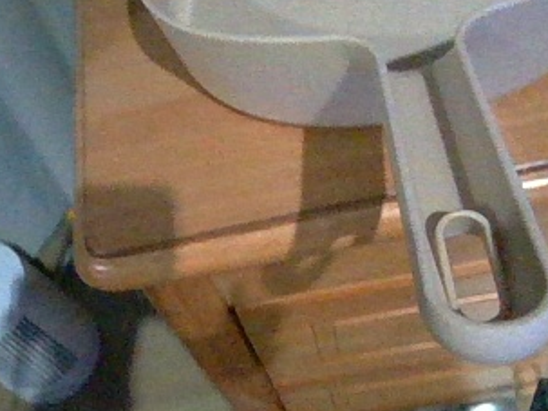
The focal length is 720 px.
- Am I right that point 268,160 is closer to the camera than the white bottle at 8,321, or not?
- yes
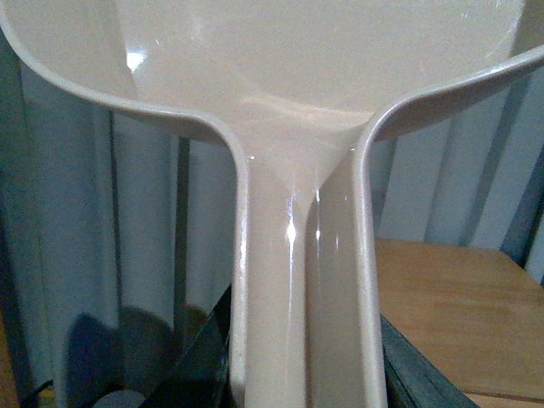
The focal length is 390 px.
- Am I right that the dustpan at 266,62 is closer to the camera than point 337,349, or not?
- no
